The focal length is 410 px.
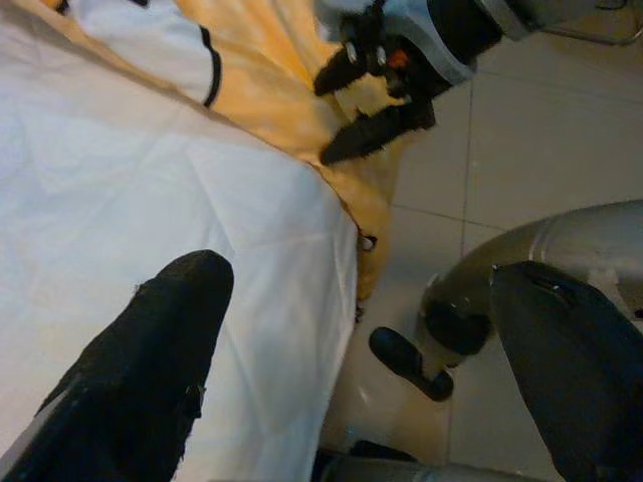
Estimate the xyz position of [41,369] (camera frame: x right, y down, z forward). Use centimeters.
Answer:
(-15.5, 7.0, 22.3)

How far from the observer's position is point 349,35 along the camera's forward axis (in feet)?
0.766

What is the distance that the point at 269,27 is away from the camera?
12.55 inches

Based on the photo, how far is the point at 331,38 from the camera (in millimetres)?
247

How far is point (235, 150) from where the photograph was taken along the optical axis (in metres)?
0.307

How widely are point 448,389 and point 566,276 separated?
2.596 ft

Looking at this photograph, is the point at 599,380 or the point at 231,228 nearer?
the point at 599,380

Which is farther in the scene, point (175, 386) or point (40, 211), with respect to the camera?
point (40, 211)

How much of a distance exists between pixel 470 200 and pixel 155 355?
1.024 metres

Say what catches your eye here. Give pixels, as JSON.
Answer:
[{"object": "tiled floor", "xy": [523, 130]}]

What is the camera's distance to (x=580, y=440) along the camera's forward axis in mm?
67

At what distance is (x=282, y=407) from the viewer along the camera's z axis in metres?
0.262

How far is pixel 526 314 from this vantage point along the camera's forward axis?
0.085m

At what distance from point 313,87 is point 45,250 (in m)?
0.218

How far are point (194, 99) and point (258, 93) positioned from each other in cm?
4.8

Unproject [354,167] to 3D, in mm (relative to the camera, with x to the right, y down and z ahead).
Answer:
(25, -62, 346)

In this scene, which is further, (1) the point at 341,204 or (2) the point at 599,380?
(1) the point at 341,204

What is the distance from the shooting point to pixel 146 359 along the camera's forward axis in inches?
2.43
